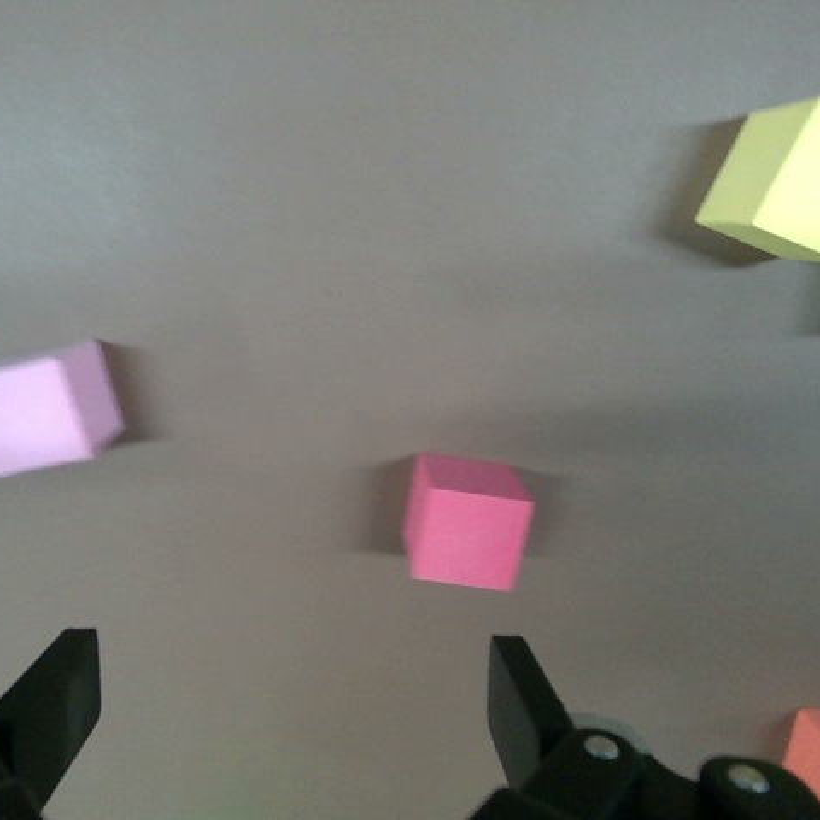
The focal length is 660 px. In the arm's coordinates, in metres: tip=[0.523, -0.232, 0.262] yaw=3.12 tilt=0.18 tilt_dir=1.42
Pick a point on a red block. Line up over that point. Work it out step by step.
Red block: at (468, 521)
Spot straight below the gripper: (329, 403)
Offset right in the image ≈ 0.080 m
Offset up in the image ≈ -0.057 m
Image right, in the arm's axes = (cos(yaw), sin(yaw)) = (cos(3.12), sin(3.12)) = (-1.000, 0.022)
Image up, in the arm's axes = (-sin(yaw), cos(yaw)) = (-0.022, -1.000)
Move = offset right × image right + offset up × image up = 0.080 × (-1.000, 0.022) + (-0.057) × (-0.022, -1.000) = (-0.079, 0.059) m
New position = tip + move = (0.523, -0.232) + (-0.079, 0.059) = (0.444, -0.173) m
Distance to move = √((-0.079)² + 0.059²) = 0.099 m
Lined up before the move (within 0.02 m)? 0.099 ≥ 0.02, so no
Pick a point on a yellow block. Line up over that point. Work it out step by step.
Yellow block: at (796, 181)
Spot straight below the gripper: (329, 403)
Offset right in the image ≈ 0.236 m
Offset up in the image ≈ 0.125 m
Image right, in the arm's axes = (cos(yaw), sin(yaw)) = (cos(3.12), sin(3.12)) = (-1.000, 0.022)
Image up, in the arm's axes = (-sin(yaw), cos(yaw)) = (-0.022, -1.000)
Move = offset right × image right + offset up × image up = 0.236 × (-1.000, 0.022) + 0.125 × (-0.022, -1.000) = (-0.239, -0.120) m
New position = tip + move = (0.523, -0.232) + (-0.239, -0.120) = (0.284, -0.352) m
Distance to move = √((-0.239)² + (-0.120)²) = 0.267 m
Lined up before the move (within 0.02 m)? 0.267 ≥ 0.02, so no
